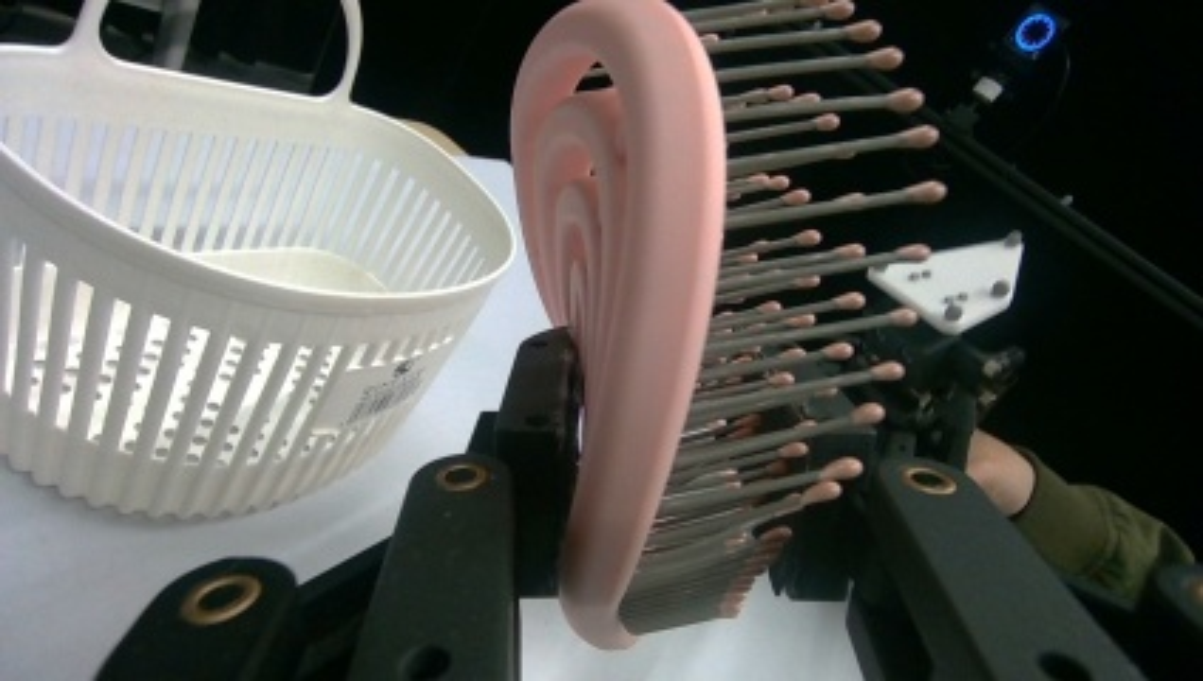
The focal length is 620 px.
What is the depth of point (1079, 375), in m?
1.08
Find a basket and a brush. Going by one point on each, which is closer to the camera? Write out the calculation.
Basket: pixel (256, 248), depth ≈ 26.2 cm
Brush: pixel (671, 126), depth ≈ 5.5 cm
Compare the depths: 5.5 < 26.2
Answer: brush
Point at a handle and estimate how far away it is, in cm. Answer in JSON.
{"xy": [86, 43], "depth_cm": 16.6}
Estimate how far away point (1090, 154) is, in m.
1.05
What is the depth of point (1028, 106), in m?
1.08
